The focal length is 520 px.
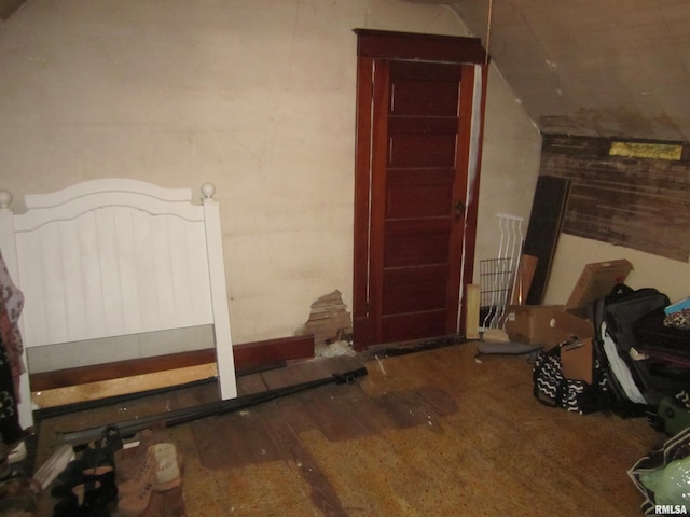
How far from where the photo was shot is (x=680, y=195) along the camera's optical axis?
9.63ft

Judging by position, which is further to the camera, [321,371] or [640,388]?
[321,371]

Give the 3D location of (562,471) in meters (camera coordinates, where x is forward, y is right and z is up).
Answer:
(2.29, 0.95, -0.93)

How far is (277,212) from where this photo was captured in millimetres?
3088

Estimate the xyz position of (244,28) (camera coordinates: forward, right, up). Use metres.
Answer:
(2.79, -0.54, 1.22)

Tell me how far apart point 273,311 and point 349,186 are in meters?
0.90

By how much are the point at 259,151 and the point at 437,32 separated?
4.46 feet

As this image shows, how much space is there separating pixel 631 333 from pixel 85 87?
3.03 metres

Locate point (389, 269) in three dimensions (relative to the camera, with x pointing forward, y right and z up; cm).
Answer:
(345, 29, -7)

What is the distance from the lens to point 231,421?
2639 mm

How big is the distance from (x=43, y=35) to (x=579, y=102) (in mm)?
2945

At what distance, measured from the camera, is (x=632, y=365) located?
2689 mm

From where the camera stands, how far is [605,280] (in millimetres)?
3176

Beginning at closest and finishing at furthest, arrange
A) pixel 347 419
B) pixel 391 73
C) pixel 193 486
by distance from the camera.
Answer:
1. pixel 193 486
2. pixel 347 419
3. pixel 391 73

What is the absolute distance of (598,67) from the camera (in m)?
2.84

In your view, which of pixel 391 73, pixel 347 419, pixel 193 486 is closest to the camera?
pixel 193 486

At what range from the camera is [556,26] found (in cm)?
276

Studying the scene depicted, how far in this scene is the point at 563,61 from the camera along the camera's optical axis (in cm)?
300

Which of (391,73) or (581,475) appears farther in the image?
(391,73)

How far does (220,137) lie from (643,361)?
2506 millimetres

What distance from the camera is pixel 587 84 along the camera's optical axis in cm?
304

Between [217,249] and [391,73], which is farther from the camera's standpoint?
[391,73]

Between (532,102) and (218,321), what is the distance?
253 centimetres
